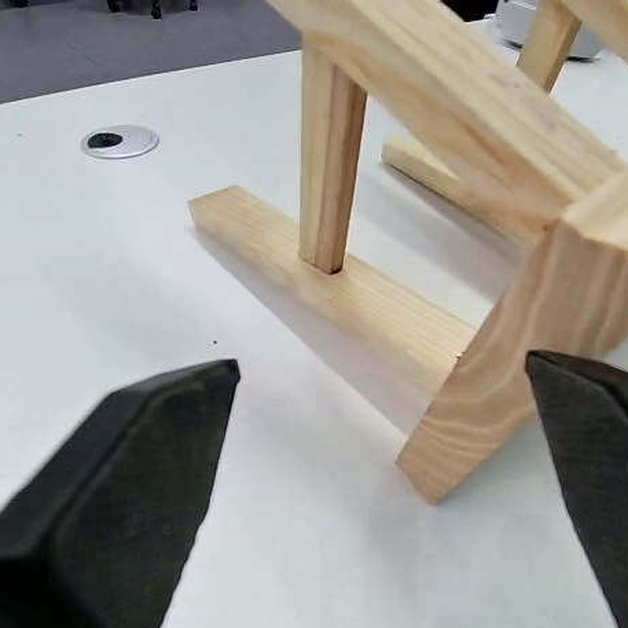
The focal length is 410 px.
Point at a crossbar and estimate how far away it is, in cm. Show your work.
Location: (331, 166)
Edge pixels: (301, 152), (359, 153)
Apparent span = √((359 - 301)² + (153 - 152)²) = 58 px
Actual span ≈ 2.9 cm
Distance from the camera = focal length × actual span / apparent span = 410 × 2.9 / 58 = 20.5 cm
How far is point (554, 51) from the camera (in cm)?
25.9
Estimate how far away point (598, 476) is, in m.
0.070
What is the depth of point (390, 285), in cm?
25.2
